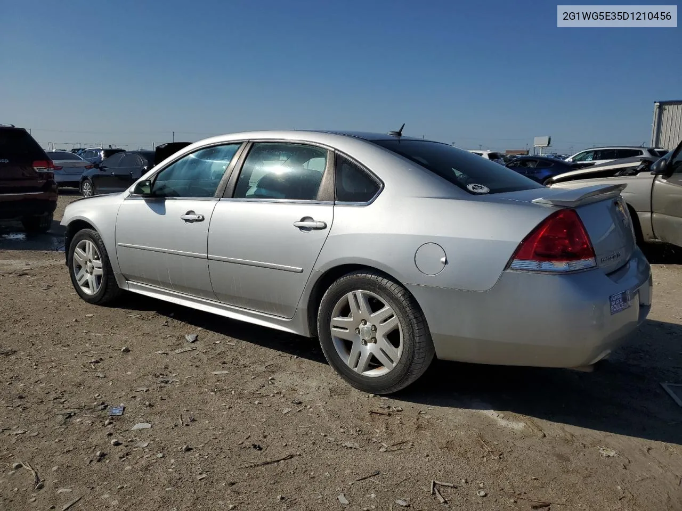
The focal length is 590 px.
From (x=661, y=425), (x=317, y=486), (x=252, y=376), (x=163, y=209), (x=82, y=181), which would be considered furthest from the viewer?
(x=82, y=181)

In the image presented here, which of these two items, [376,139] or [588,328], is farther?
[376,139]

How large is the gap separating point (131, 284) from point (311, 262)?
2.04m

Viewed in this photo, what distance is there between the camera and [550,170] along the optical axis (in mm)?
17391

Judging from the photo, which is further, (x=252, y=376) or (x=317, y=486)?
(x=252, y=376)

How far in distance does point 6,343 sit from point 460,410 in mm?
3234

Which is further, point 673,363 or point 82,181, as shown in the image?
point 82,181

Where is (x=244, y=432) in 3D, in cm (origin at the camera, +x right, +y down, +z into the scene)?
(-49, 90, 299)

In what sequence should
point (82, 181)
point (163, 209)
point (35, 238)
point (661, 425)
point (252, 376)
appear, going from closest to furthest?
point (661, 425) < point (252, 376) < point (163, 209) < point (35, 238) < point (82, 181)

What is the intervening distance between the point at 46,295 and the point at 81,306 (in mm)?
684

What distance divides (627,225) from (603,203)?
0.37 meters

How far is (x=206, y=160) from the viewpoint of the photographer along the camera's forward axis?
4438mm

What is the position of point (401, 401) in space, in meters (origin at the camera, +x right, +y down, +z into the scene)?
(0.35, 0.84, 3.39)

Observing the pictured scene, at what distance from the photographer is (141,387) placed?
3.53 m

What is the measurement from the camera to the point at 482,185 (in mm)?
3443

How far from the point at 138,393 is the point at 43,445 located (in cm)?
67

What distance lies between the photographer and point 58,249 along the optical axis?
8.53 metres

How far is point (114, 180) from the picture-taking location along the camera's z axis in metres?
16.0

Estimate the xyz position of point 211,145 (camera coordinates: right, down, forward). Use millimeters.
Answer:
(-972, -828, 4422)

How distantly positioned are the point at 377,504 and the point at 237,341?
222 centimetres

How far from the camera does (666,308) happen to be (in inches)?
212

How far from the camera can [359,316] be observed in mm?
3371

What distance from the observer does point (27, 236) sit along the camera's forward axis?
984cm
